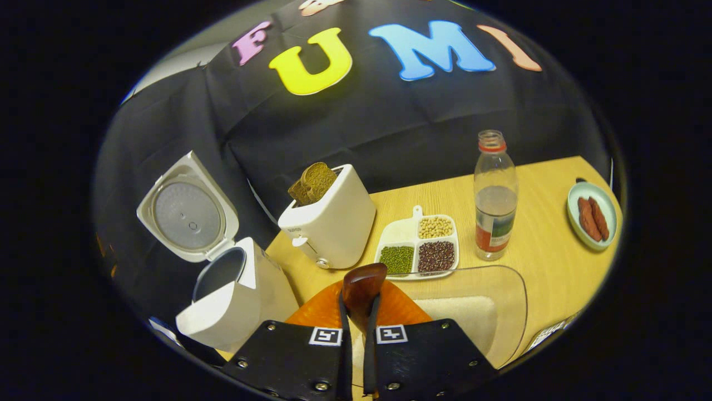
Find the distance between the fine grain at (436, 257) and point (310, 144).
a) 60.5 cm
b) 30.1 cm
a)
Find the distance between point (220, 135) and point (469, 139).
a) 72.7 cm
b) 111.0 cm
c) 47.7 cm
b)
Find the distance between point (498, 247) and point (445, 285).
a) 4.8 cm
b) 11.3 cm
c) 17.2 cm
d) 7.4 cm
b)
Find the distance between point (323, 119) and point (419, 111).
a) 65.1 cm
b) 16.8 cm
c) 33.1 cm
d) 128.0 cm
c)
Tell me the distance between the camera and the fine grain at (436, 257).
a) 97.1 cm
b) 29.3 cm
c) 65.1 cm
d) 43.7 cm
b)
